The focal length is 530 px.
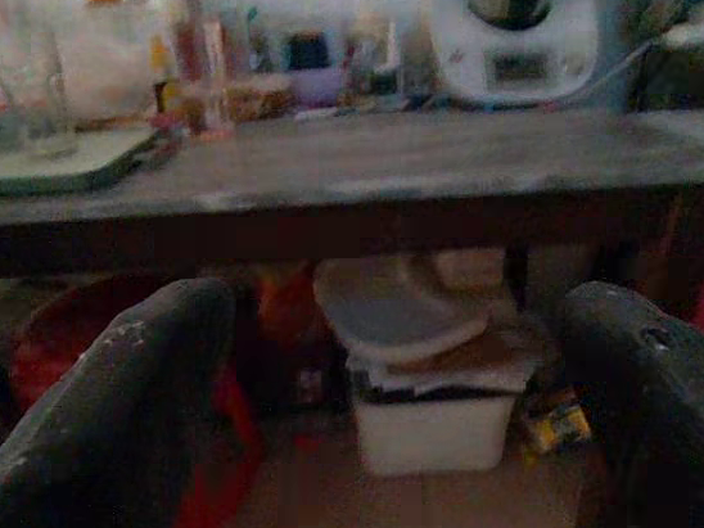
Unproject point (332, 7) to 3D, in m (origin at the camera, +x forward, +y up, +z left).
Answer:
(1.059, 0.514, 0.040)

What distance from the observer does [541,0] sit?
2.930ft

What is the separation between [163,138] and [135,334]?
813mm

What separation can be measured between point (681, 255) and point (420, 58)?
57.3 centimetres

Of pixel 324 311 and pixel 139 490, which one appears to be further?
pixel 324 311

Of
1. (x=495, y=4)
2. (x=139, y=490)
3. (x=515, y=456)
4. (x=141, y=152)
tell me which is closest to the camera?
(x=139, y=490)

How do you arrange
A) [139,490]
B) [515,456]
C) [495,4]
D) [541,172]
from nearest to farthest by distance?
[139,490]
[541,172]
[495,4]
[515,456]

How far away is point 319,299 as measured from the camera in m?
1.063

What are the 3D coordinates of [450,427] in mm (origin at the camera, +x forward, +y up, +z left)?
(987, -313, -188)

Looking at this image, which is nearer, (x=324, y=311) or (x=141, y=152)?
(x=141, y=152)

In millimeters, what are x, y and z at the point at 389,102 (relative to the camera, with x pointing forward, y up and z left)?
(948, 290, -68)

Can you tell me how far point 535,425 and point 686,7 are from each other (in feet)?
2.657

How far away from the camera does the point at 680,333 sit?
7.3cm

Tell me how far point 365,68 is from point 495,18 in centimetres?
26.0

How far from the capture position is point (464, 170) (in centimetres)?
58.7

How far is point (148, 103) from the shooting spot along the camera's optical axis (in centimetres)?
85.1

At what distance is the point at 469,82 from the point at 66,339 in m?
0.767

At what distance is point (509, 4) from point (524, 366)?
631mm

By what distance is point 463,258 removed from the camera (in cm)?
107.6

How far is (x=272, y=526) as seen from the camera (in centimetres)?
95.6

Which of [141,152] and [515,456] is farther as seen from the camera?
[515,456]

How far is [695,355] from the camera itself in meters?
0.068

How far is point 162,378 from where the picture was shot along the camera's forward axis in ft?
0.230
